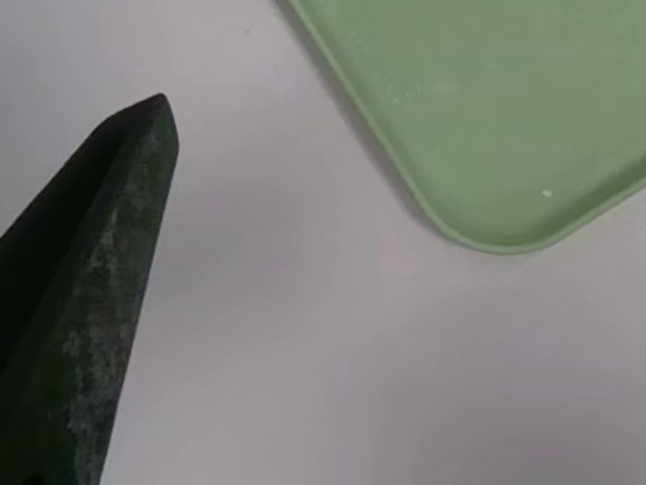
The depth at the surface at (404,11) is 303 mm.
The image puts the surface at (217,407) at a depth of 337 mm.
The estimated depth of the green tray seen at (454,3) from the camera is 299 mm.
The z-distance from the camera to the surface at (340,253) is 320 mm.
